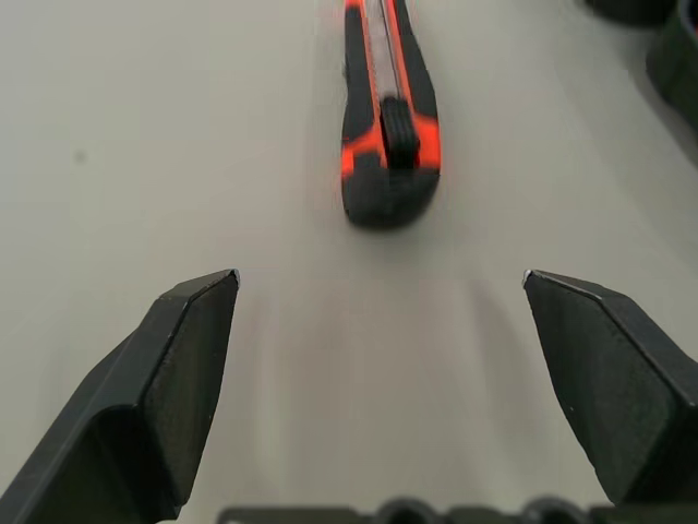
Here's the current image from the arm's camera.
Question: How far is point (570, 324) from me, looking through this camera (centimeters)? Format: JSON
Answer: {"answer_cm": 8.4}

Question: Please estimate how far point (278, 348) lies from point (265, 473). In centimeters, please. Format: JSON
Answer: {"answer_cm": 3.5}

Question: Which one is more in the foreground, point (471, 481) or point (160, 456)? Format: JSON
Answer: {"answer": "point (160, 456)"}

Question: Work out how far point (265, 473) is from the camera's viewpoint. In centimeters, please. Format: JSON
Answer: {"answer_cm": 11.8}

